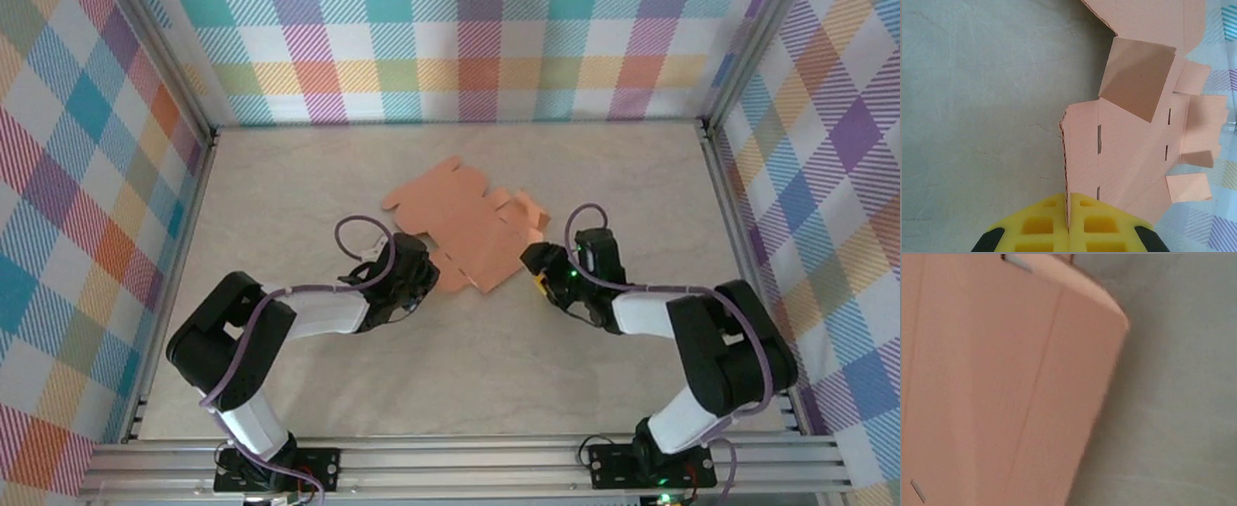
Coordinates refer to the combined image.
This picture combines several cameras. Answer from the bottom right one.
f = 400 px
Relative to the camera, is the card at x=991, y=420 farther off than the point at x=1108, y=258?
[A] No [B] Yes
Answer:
[B] Yes
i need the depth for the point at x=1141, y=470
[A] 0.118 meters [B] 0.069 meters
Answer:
[A] 0.118 meters
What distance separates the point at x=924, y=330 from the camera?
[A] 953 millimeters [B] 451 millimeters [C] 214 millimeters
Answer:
[C] 214 millimeters
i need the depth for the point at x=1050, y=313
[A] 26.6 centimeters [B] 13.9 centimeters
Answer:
[B] 13.9 centimeters
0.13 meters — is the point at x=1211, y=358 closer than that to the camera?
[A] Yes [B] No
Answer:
[A] Yes
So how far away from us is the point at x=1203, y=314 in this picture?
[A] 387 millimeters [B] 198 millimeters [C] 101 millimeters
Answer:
[C] 101 millimeters
